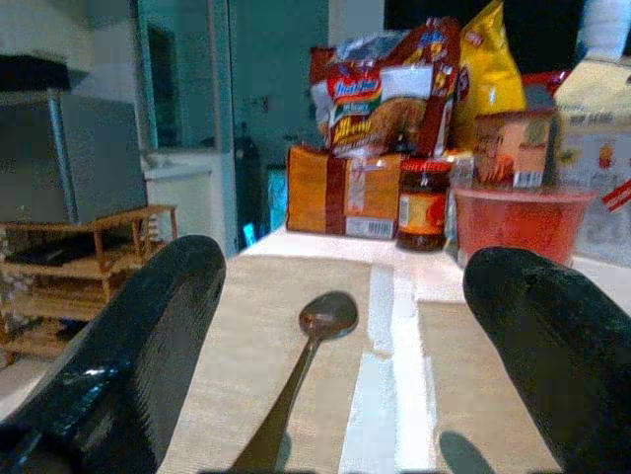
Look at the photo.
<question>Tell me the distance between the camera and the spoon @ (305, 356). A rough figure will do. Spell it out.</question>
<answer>Ten inches</answer>
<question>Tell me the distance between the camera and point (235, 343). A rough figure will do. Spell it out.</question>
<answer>Ten inches</answer>
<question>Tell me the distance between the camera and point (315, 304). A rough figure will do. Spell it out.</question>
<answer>Twelve inches</answer>
